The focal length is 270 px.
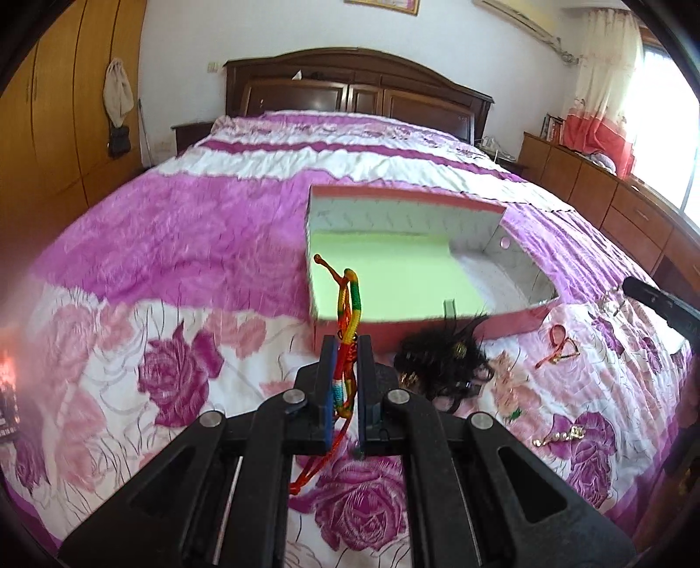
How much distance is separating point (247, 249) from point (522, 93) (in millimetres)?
2612

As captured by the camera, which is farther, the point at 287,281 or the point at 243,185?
the point at 243,185

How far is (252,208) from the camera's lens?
36.9cm

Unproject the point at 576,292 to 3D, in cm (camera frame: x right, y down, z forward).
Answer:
(40.2, 2.2, 33.8)

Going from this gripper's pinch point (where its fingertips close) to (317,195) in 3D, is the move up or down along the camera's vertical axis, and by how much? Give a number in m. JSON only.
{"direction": "up", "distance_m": 0.130}

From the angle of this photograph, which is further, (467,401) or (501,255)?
(501,255)

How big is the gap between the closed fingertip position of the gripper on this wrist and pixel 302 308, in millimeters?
127

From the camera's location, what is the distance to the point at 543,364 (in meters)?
0.218

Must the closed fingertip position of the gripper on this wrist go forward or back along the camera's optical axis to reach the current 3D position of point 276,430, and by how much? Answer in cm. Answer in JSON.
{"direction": "back", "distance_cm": 6.8}

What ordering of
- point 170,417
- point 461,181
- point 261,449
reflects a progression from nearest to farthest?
1. point 261,449
2. point 170,417
3. point 461,181

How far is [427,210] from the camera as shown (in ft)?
1.057

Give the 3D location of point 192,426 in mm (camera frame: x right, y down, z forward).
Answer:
(-45, 43, 60)

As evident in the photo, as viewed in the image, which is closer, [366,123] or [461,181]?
[461,181]

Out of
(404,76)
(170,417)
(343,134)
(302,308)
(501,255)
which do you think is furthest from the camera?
(404,76)

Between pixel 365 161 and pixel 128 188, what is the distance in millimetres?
618

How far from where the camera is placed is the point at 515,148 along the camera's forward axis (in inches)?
73.94

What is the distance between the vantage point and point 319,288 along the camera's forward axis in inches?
11.03

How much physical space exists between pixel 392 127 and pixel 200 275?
1381 millimetres

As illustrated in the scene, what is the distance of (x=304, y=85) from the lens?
1.494 m

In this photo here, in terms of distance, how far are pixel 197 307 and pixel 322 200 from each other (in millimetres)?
179

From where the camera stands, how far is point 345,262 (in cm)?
31.8

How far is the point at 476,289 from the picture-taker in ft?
1.008

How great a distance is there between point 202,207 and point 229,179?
165 mm

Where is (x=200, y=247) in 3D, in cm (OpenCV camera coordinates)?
(-18.0, -4.0, 29.9)

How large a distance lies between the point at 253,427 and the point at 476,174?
1.043 metres

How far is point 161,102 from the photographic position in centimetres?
143.0

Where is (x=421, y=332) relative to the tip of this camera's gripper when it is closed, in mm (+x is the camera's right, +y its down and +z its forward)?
(60, 7, 73)
